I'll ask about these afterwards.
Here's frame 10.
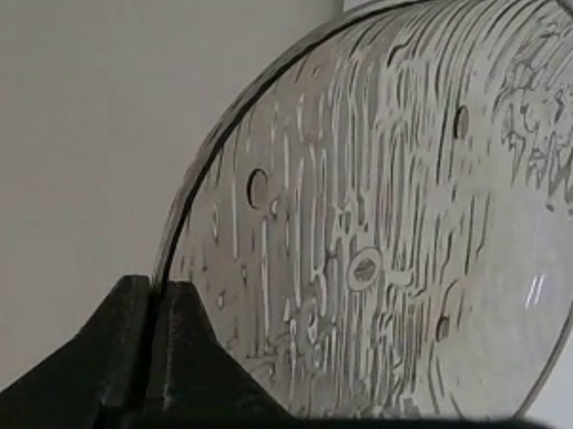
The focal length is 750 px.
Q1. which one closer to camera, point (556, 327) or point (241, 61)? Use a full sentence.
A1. In the depth comparison of point (556, 327) and point (241, 61), the closer one is point (556, 327).

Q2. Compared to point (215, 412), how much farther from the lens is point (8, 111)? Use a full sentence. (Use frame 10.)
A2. The additional distance from the camera to point (8, 111), beyond point (215, 412), is 0.440 meters.

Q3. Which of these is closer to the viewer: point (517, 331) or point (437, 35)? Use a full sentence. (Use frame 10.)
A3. For point (517, 331) versus point (437, 35), closer to the camera is point (437, 35).

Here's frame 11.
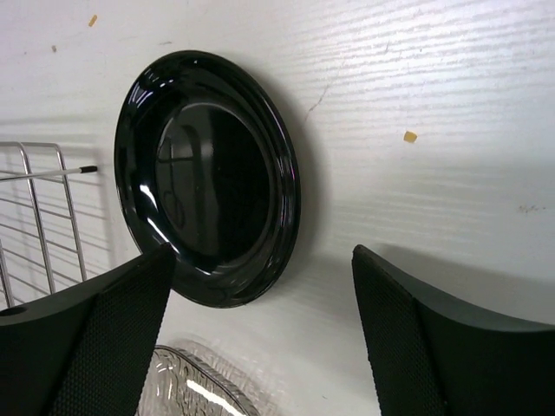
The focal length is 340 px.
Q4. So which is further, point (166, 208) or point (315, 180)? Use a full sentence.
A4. As for point (166, 208) and point (315, 180), the farther away is point (166, 208).

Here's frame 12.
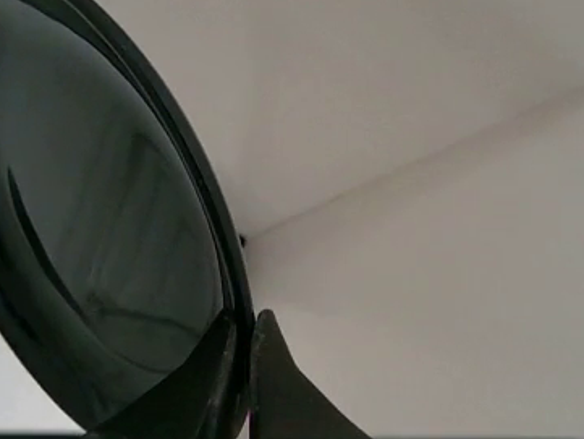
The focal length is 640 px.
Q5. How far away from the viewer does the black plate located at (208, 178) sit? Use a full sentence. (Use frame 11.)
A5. The range from the camera to the black plate located at (208, 178) is 0.206 meters.

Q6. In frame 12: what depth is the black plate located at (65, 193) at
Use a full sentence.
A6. The camera is separated from the black plate located at (65, 193) by 0.170 meters.

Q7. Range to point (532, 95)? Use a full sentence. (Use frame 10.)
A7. The distance between the lens and point (532, 95) is 0.193 meters.

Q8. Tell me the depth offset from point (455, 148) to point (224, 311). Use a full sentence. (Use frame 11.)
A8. Measured from the camera, point (224, 311) sits behind point (455, 148) by 0.100 meters.

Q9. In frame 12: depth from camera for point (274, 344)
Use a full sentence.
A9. Point (274, 344) sits 0.115 meters from the camera.

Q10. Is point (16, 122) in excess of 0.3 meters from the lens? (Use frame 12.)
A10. no

